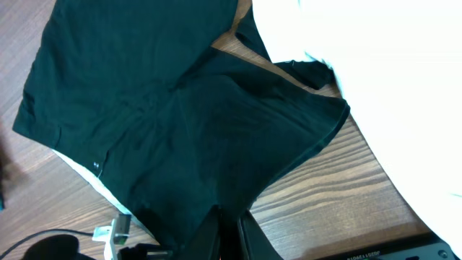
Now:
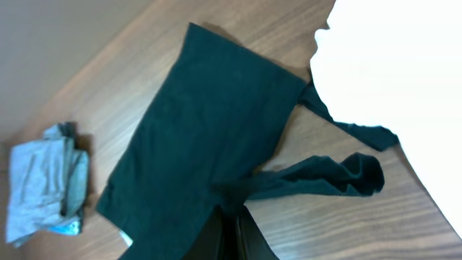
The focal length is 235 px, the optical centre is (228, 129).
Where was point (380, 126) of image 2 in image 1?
[317, 61]
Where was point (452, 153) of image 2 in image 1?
[380, 86]
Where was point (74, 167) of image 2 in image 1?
out of view
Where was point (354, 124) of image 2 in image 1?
[293, 60]
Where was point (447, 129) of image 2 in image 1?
[377, 62]
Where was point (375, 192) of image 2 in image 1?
hidden
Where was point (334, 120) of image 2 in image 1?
[272, 58]
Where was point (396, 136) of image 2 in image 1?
[332, 70]
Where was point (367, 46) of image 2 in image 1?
out of view
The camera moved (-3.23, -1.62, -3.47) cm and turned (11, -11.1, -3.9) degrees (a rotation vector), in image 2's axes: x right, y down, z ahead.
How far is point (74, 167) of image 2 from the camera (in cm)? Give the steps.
Match in image 1: out of view, so can't triangulate
Estimated depth ≈ 61.0 cm
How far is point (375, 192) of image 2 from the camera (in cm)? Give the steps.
Match in image 1: hidden, so can't triangulate
Estimated depth ≈ 33.3 cm
